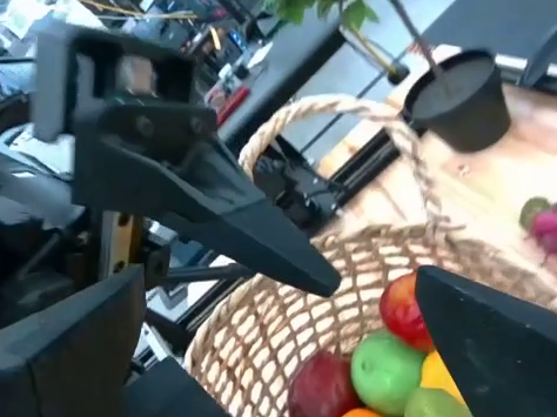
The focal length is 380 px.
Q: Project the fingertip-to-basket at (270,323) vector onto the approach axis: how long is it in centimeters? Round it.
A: approximately 21 cm
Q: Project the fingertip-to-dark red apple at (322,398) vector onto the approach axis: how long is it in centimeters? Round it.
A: approximately 18 cm
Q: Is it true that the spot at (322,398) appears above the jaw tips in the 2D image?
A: no
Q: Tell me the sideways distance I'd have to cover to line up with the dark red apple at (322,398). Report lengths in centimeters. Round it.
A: right 6 cm
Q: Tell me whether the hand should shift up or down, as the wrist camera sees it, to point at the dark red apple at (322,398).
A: down
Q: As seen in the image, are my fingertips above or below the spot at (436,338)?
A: above
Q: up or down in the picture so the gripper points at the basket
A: down
